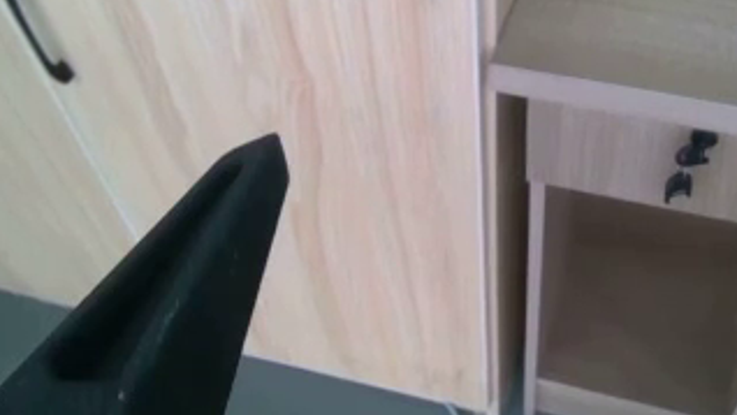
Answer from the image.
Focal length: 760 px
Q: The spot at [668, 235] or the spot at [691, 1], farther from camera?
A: The spot at [668, 235]
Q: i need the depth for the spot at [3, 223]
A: 123.4 centimetres
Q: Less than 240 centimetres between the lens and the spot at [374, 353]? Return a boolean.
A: True
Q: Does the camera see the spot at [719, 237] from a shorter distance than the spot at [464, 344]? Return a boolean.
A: False
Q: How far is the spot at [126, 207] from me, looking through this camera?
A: 104.7 centimetres
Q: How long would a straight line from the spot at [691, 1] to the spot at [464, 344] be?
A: 53.8 centimetres
